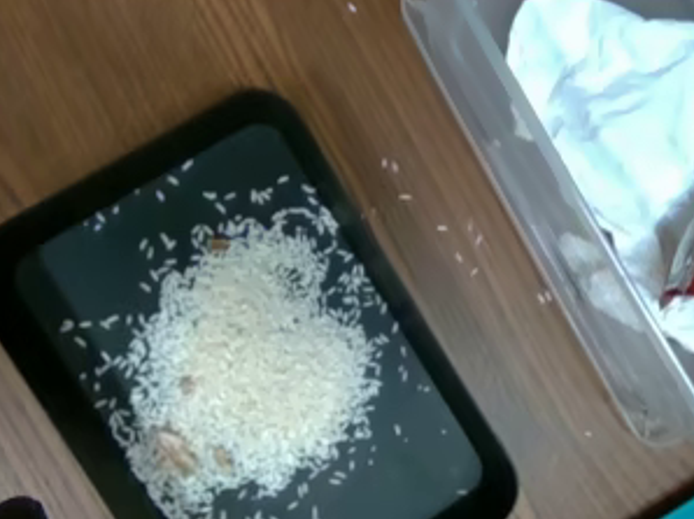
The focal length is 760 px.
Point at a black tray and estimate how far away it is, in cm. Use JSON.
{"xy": [57, 268], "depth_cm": 40.8}
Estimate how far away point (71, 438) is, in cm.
40.6
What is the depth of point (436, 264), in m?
0.446
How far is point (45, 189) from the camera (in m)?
0.409
